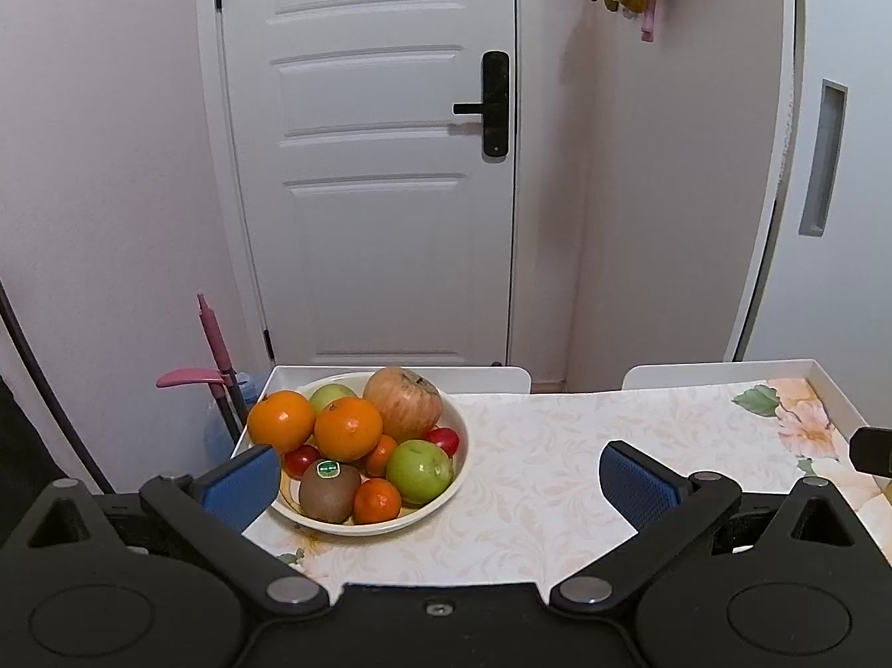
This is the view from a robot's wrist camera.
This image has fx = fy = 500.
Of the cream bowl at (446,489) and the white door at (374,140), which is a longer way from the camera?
the white door

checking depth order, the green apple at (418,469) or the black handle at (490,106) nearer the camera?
the green apple

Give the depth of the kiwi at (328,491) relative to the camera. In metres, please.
about 0.37 metres

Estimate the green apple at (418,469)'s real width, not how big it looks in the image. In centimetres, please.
about 5 centimetres

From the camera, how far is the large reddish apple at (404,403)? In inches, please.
about 17 inches

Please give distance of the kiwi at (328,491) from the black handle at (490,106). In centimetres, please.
about 106 centimetres

